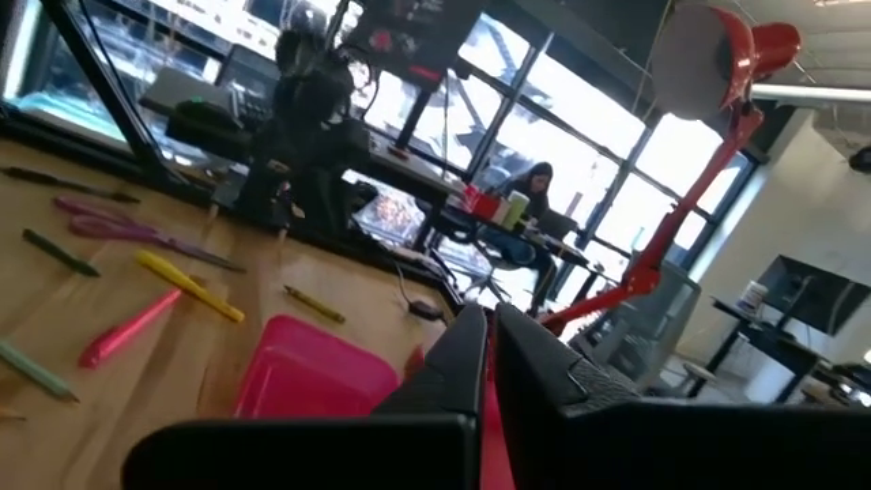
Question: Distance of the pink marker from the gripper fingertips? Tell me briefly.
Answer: Distance is 0.365 metres.

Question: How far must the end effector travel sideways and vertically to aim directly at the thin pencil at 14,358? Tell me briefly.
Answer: Needs 0.298 metres left and 0.117 metres down to point at the thin pencil at 14,358.

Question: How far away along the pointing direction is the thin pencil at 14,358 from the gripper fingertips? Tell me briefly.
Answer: Approx. 0.152 metres.

